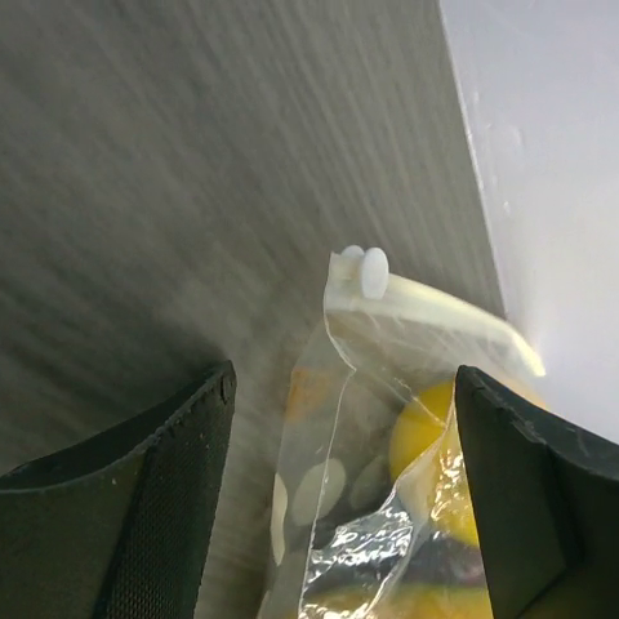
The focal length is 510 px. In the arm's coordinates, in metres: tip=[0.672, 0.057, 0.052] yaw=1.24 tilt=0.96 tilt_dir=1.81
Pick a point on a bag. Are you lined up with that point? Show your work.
Bag: at (347, 426)
Going straight down, the gripper lands at: (286, 346)
Offset right in the picture ≈ 0.030 m
Offset up in the picture ≈ -0.049 m
Picture right, in the arm's axes = (cos(yaw), sin(yaw)) = (cos(1.24), sin(1.24)) = (0.325, 0.946)
Picture up, in the arm's axes = (-sin(yaw), cos(yaw)) = (-0.946, 0.325)
Move = offset right × picture right + offset up × picture up = 0.030 × (0.325, 0.946) + (-0.049) × (-0.946, 0.325) = (0.056, 0.012) m
Target = tip + move = (0.672, 0.057) + (0.056, 0.012) = (0.728, 0.069) m
Distance to move = √(0.056² + 0.012²) = 0.057 m
Lined up (within 0.02 m)? 0.057 ≥ 0.02, so no
